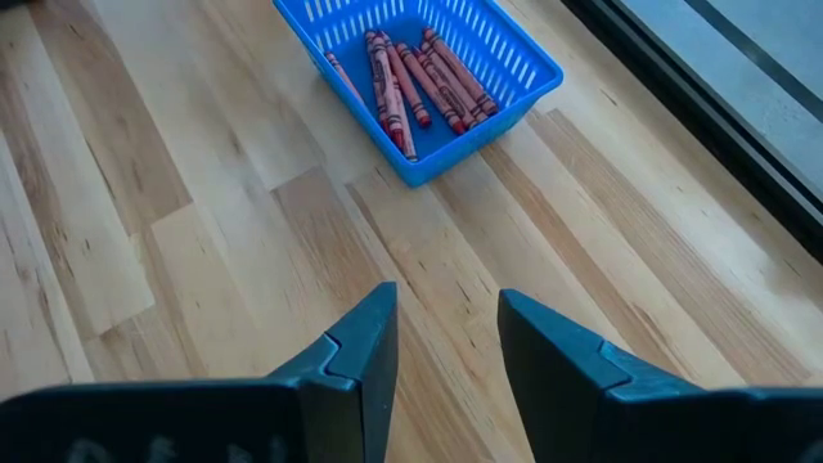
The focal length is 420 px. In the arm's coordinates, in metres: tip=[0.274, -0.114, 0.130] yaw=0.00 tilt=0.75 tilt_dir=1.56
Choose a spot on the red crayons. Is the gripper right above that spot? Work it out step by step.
Red crayons: pixel (418, 77)
Spot straight below the gripper: (436, 357)
Error right in the image ≈ -0.011 m
Error up in the image ≈ 0.190 m
Image right, in the arm's axes = (cos(yaw), sin(yaw)) = (cos(0.00), sin(0.00)) = (1.000, 0.000)
Image up, in the arm's axes = (-sin(yaw), cos(yaw)) = (0.000, 1.000)
Move = error right · image right + error up · image up = -0.011 · (1.000, 0.000) + 0.190 · (0.000, 1.000) = (-0.011, 0.190) m
New position = tip + move = (0.274, -0.114) + (-0.011, 0.190) = (0.263, 0.076) m
Length of the move = √((-0.011)² + 0.190²) = 0.190 m
Lined up (within 0.02 m)? 0.190 ≥ 0.02, so no
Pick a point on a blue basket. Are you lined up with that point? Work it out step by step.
Blue basket: pixel (521, 77)
Spot straight below the gripper: (436, 357)
Error right in the image ≈ 0.055 m
Error up in the image ≈ 0.170 m
Image right, in the arm's axes = (cos(yaw), sin(yaw)) = (cos(0.00), sin(0.00)) = (1.000, 0.000)
Image up, in the arm's axes = (-sin(yaw), cos(yaw)) = (0.000, 1.000)
Move = error right · image right + error up · image up = 0.055 · (1.000, 0.000) + 0.170 · (0.000, 1.000) = (0.055, 0.170) m
New position = tip + move = (0.274, -0.114) + (0.055, 0.170) = (0.329, 0.056) m
Length of the move = √(0.055² + 0.170²) = 0.179 m
Lined up (within 0.02 m)? 0.179 ≥ 0.02, so no
